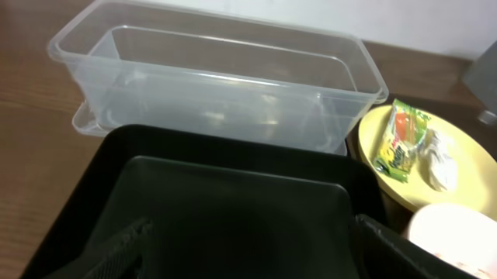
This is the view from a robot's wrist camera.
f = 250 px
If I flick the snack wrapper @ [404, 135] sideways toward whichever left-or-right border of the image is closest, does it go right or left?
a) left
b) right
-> b)
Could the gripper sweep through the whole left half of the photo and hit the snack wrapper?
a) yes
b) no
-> b)
